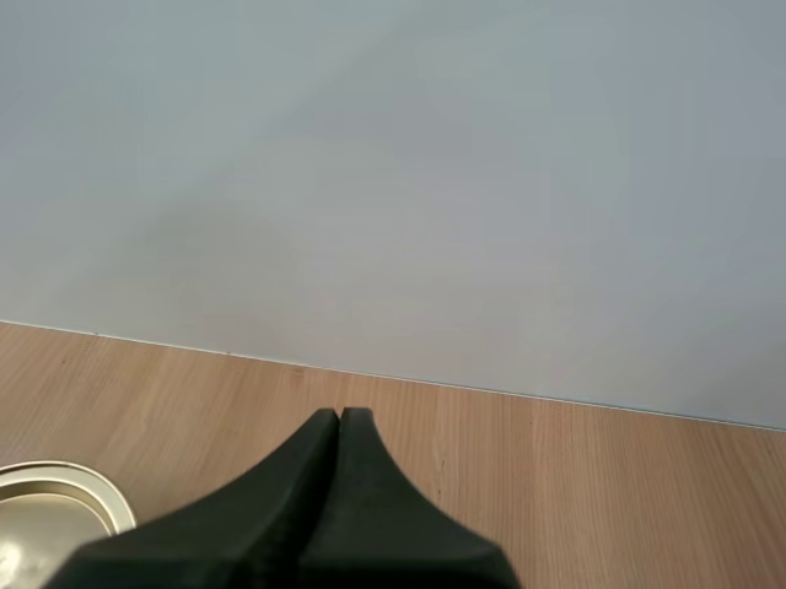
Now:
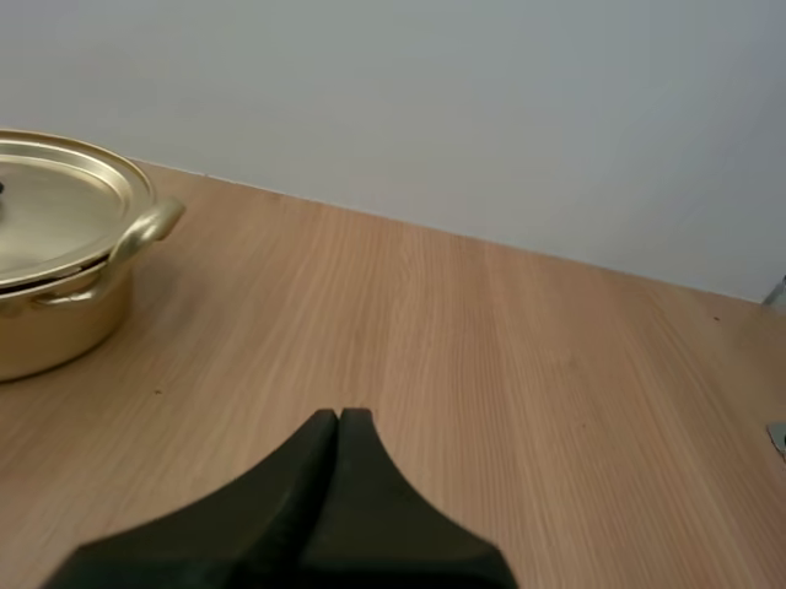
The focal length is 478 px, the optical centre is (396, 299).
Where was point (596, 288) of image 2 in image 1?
[673, 461]
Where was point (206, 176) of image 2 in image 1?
[230, 352]
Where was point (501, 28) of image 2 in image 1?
[520, 222]
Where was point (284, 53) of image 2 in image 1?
[270, 262]
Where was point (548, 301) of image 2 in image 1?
[606, 503]
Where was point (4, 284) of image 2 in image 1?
out of view
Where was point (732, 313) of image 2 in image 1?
out of view
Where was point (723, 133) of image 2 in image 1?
out of view
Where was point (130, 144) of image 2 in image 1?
[153, 332]
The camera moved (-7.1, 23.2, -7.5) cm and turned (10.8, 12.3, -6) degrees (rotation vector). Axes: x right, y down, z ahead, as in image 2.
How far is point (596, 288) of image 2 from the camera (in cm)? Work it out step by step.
In image 1: (673, 461)
Lens distortion: small
Corrected for the turn = (673, 461) rotated by (-10.8, -12.3, 6) degrees = (545, 572)
Parallax in y = 572 - 288 = 284 px
Pixels from centre = 572 - 299 = 273 px
Depth = (focal length * move down - pixels from centre * move ahead) / parallax = (478 * 23.2 - 273 * (-7.5)) / 284 = (11089.6 - (-2047.5)) / 284 = 13137.1 / 284 = 46.3 cm
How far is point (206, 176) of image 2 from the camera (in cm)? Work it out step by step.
In image 1: (230, 352)
Lens distortion: small
Corrected for the turn = (230, 352) rotated by (-10.8, -12.3, 6) degrees = (83, 431)
Parallax in y = 431 - 176 = 255 px
Pixels from centre = 431 - 299 = 132 px
Depth = (focal length * move down - pixels from centre * move ahead) / parallax = (478 * 23.2 - 132 * (-7.5)) / 255 = (11089.6 - (-990)) / 255 = 12079.6 / 255 = 47.4 cm
